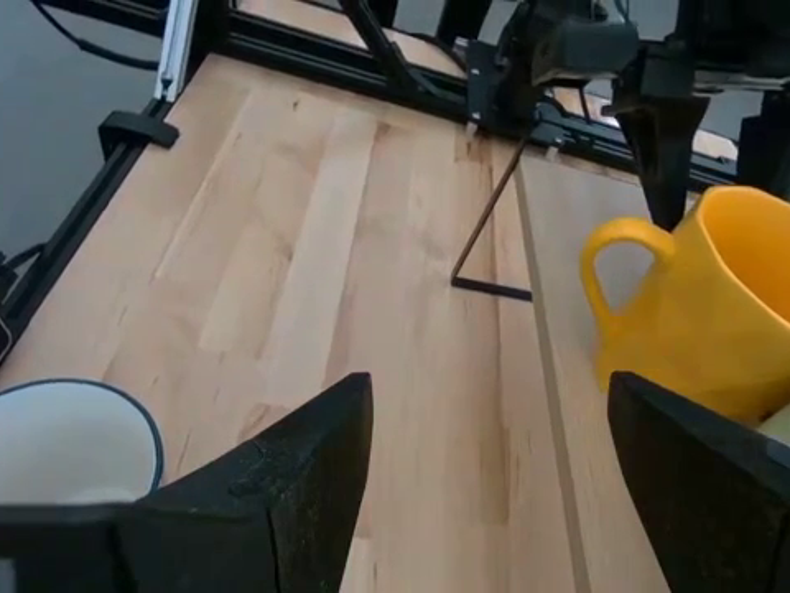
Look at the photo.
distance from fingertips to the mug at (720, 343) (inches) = 5.4
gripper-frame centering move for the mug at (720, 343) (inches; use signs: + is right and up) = [3.7, -1.3]
